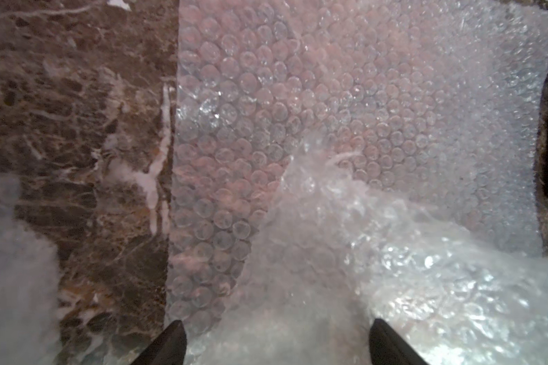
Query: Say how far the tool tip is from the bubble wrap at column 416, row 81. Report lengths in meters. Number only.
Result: 0.177
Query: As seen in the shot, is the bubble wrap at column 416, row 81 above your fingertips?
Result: yes
